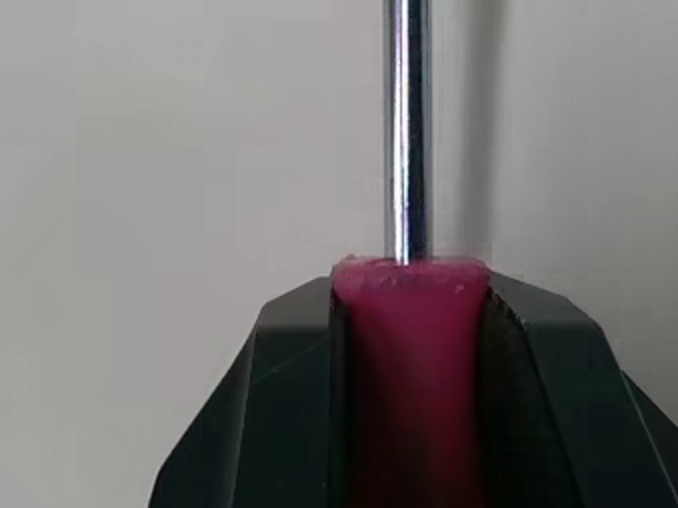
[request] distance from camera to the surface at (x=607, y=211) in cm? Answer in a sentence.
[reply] The camera sees the surface at (x=607, y=211) at a depth of 14.7 cm.
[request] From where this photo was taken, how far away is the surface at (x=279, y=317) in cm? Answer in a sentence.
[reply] The distance from the camera to the surface at (x=279, y=317) is 7.7 cm.
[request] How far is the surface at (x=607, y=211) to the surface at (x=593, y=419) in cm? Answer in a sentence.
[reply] The vector from the surface at (x=607, y=211) to the surface at (x=593, y=419) has a length of 9.0 cm.
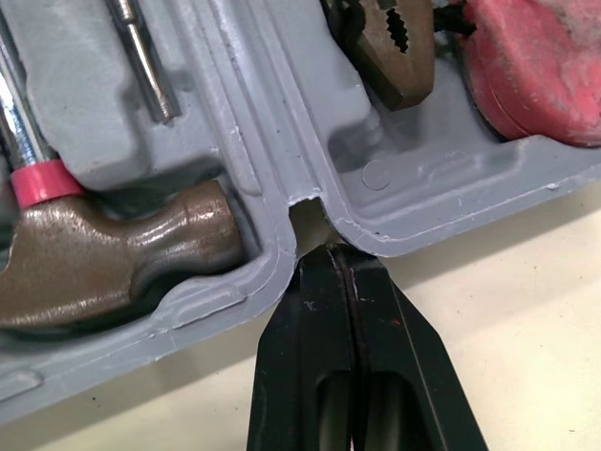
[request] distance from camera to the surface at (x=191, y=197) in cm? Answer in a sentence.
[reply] The camera sees the surface at (x=191, y=197) at a depth of 8.1 cm.
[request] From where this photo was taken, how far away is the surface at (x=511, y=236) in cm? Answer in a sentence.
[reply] The distance from the camera to the surface at (x=511, y=236) is 11.0 cm.
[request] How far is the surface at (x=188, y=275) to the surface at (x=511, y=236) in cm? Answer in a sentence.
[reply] The vector from the surface at (x=188, y=275) to the surface at (x=511, y=236) has a length of 9.2 cm.
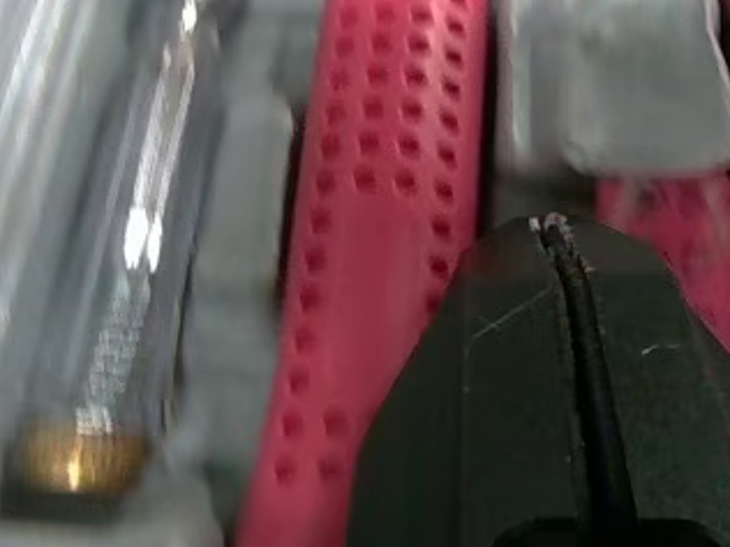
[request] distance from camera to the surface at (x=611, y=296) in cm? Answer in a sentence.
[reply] The camera sees the surface at (x=611, y=296) at a depth of 7.2 cm.
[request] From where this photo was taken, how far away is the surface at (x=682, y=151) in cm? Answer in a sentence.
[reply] The distance from the camera to the surface at (x=682, y=151) is 10.1 cm.
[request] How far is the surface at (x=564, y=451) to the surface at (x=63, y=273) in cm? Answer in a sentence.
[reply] The vector from the surface at (x=564, y=451) to the surface at (x=63, y=273) has a length of 6.7 cm.
